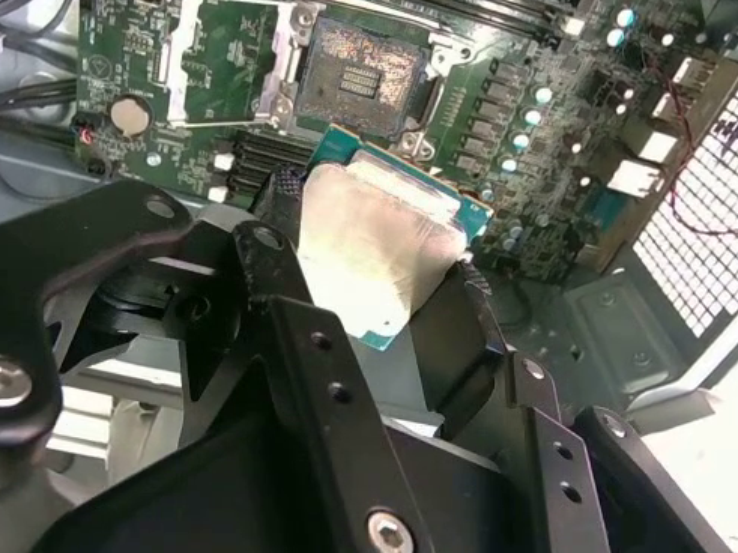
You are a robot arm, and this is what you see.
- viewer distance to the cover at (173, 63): 0.254 m
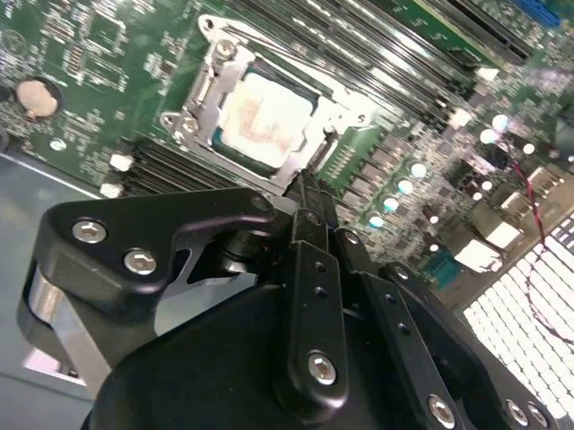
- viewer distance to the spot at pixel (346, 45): 0.180 m
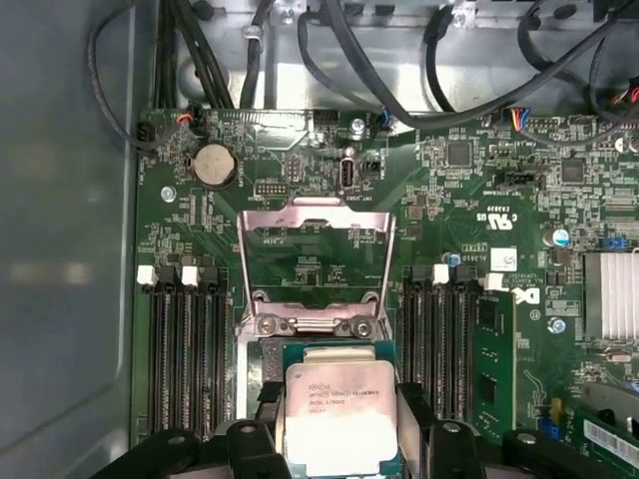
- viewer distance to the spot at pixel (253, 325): 0.192 m
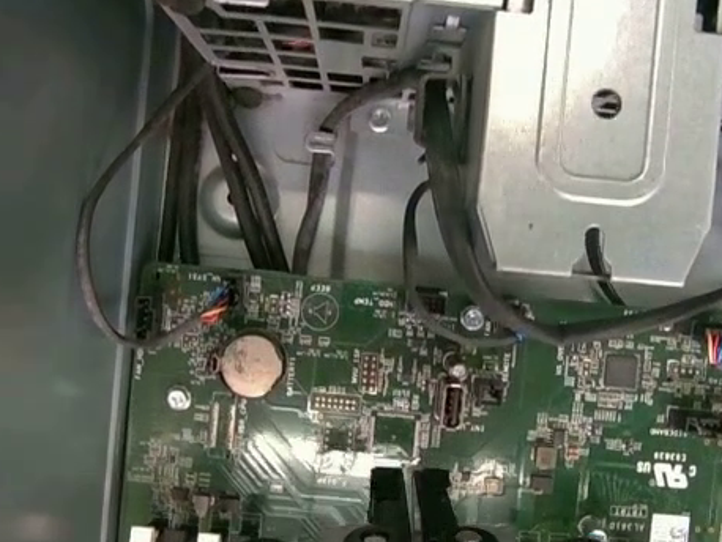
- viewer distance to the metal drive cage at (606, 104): 0.125 m
